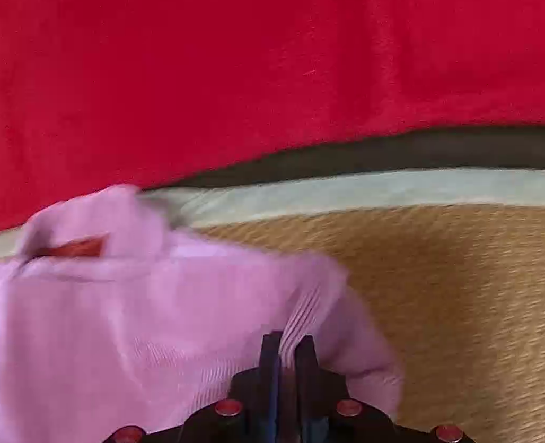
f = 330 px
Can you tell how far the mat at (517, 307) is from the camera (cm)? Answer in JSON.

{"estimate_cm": 16.0}

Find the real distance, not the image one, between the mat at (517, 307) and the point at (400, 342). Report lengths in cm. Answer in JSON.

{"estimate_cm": 8.4}

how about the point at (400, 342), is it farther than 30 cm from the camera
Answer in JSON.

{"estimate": false}

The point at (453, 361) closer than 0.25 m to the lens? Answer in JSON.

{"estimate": true}

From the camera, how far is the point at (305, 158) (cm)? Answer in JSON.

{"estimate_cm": 27.4}

